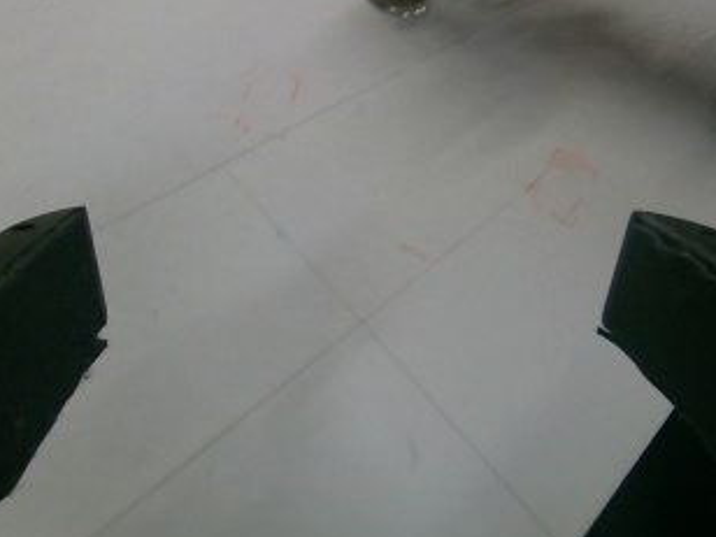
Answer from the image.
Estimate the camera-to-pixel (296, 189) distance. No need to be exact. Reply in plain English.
219 millimeters.
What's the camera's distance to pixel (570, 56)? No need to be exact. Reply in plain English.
About 314 millimeters.
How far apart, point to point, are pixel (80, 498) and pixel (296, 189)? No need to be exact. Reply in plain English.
I get 140 millimeters.
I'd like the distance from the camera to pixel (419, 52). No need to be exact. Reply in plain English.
Somewhere near 282 millimeters.
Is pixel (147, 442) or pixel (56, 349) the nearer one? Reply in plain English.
Looks like pixel (56, 349).
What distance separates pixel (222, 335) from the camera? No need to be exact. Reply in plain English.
Approximately 180 millimeters.
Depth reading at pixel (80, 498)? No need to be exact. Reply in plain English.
Estimated at 145 millimeters.
